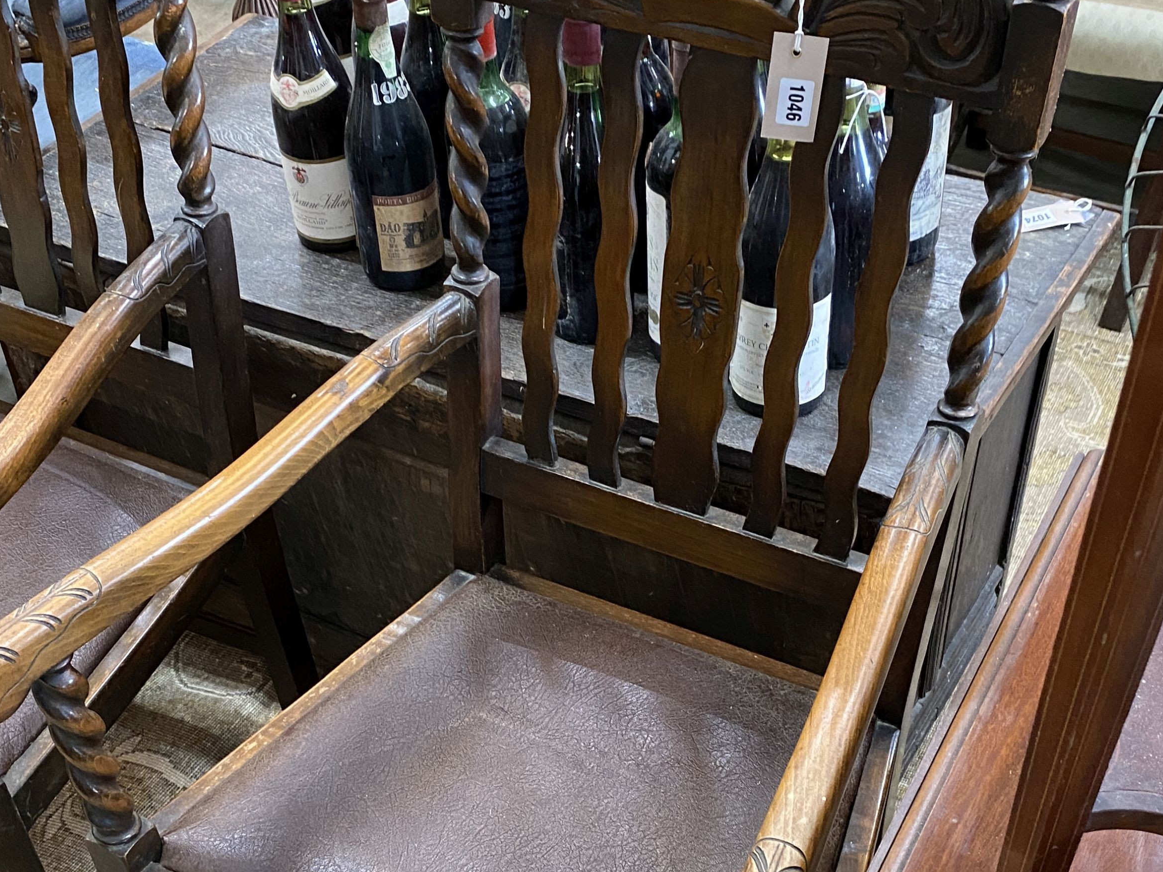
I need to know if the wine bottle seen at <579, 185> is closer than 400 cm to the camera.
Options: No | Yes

Yes

